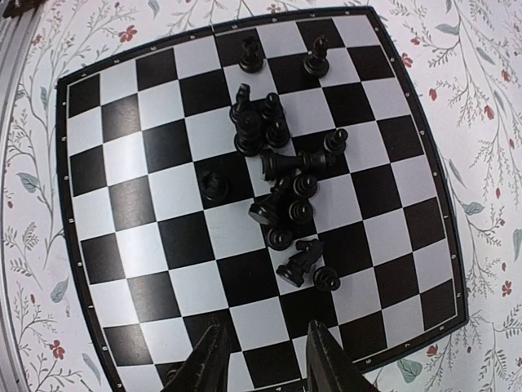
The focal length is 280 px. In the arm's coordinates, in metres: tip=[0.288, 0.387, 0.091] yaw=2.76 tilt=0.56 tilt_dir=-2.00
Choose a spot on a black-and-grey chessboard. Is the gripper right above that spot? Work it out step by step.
Black-and-grey chessboard: pixel (169, 263)
Spot straight below the gripper: (262, 292)
Offset right in the picture ~ -0.058 m
Offset up in the picture ~ 0.019 m
Picture right, in the arm's axes = (cos(yaw), sin(yaw)) = (cos(2.76), sin(2.76)) = (-0.928, 0.372)
Picture up, in the arm's axes = (-sin(yaw), cos(yaw)) = (-0.372, -0.928)
Move = offset right * picture right + offset up * picture up = -0.058 * (-0.928, 0.372) + 0.019 * (-0.372, -0.928) = (0.047, -0.039) m
Goal = tip + move = (0.288, 0.387) + (0.047, -0.039) = (0.335, 0.348) m
Length of the move = sqrt(0.047**2 + (-0.039)**2) = 0.061 m
Lined up (within 0.02 m)? 0.061 >= 0.02, so no
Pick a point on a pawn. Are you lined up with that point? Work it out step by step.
Pawn: pixel (334, 142)
Spot straight below the gripper: (262, 292)
Offset right in the picture ~ 0.046 m
Offset up in the picture ~ 0.090 m
Picture right, in the arm's axes = (cos(yaw), sin(yaw)) = (cos(2.76), sin(2.76)) = (-0.928, 0.372)
Picture up, in the arm's axes = (-sin(yaw), cos(yaw)) = (-0.372, -0.928)
Move = offset right * picture right + offset up * picture up = 0.046 * (-0.928, 0.372) + 0.090 * (-0.372, -0.928) = (-0.076, -0.066) m
Goal = tip + move = (0.288, 0.387) + (-0.076, -0.066) = (0.212, 0.321) m
Length of the move = sqrt((-0.076)**2 + (-0.066)**2) = 0.101 m
Lined up (within 0.02 m)? 0.101 >= 0.02, so no
